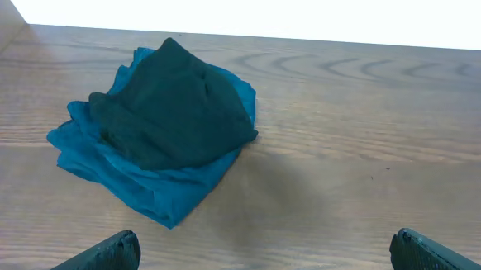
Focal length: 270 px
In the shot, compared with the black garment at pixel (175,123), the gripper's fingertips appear lower.
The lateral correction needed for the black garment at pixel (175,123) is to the left.
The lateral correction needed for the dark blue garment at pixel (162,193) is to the left.
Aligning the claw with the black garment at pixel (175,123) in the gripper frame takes 13.5 centimetres left and 6.9 centimetres down.
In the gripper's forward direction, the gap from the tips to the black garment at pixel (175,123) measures 30.3 centimetres.
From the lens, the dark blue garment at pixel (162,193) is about 36.5 centimetres away.
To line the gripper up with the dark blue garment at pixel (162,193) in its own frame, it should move 14.2 centimetres left and 14.3 centimetres down.
